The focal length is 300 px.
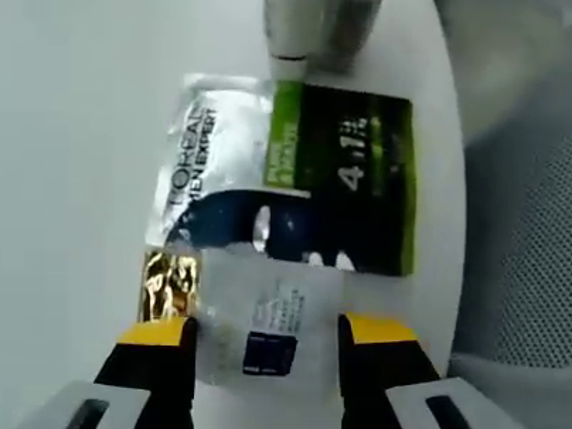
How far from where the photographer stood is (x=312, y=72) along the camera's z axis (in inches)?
7.34

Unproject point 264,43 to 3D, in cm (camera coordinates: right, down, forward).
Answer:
(-1.4, -12.4, 19.3)

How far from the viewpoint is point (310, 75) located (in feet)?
0.611

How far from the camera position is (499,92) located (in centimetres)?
18.0

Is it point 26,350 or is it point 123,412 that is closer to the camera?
point 123,412

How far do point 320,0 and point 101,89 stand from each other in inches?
6.66

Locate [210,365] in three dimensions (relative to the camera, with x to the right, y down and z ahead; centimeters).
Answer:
(-3.3, 7.1, 12.3)

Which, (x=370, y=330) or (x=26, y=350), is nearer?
(x=370, y=330)

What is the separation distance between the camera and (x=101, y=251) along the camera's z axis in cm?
15.8

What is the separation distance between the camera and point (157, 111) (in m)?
0.178

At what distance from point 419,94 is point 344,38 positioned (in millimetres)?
78

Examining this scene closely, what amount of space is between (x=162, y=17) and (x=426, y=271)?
0.276m

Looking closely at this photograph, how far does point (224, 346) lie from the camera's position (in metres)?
0.122

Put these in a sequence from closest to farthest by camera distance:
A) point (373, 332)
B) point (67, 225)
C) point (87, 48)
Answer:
1. point (373, 332)
2. point (67, 225)
3. point (87, 48)

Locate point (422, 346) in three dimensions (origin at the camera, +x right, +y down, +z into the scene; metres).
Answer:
(0.086, 0.082, 0.160)

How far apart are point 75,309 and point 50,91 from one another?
17.9 cm

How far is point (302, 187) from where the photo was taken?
0.557 ft

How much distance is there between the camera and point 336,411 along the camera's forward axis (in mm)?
149

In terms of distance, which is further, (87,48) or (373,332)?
(87,48)

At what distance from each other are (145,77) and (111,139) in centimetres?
5.3

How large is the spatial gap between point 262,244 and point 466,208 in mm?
140

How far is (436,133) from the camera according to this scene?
187 millimetres

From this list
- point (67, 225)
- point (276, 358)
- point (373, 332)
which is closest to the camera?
point (373, 332)
